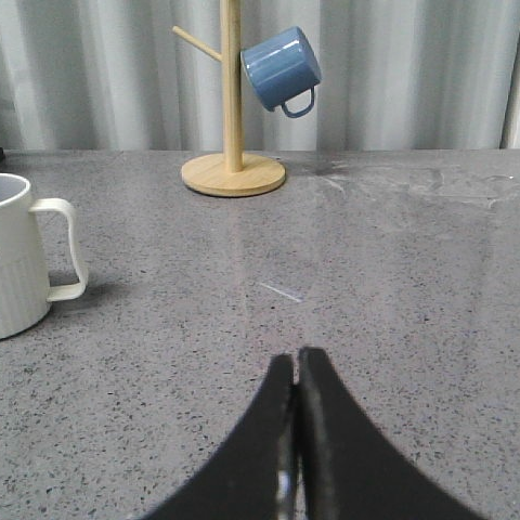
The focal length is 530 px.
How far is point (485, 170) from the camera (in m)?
0.69
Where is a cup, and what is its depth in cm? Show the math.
Position in the image: (1, 293)
Edge pixels: (18, 177), (18, 332)
Size in the image = 332 − 177 = 155 px
Actual size ≈ 10.5 cm
Depth = focal length × actual size / size in the image = 530 × 10.5 / 155 = 35.9 cm
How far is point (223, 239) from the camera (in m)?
0.50
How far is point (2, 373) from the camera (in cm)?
32.9
